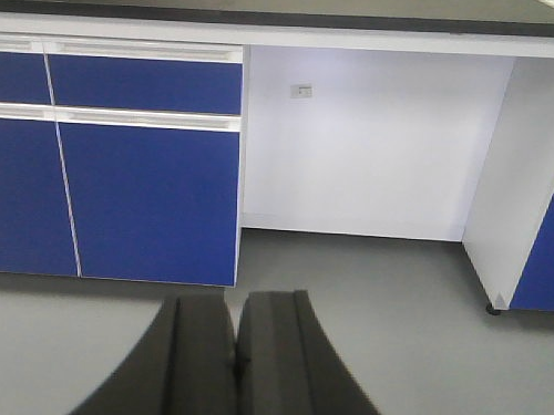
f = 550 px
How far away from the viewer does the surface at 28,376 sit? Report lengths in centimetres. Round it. Around 114 cm
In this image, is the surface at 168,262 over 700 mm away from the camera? Yes
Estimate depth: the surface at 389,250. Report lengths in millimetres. Around 1591 mm
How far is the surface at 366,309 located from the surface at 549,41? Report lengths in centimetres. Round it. Around 71 cm
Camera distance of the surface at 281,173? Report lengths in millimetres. Around 1561 mm
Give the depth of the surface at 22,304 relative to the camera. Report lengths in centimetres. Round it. Around 131 cm
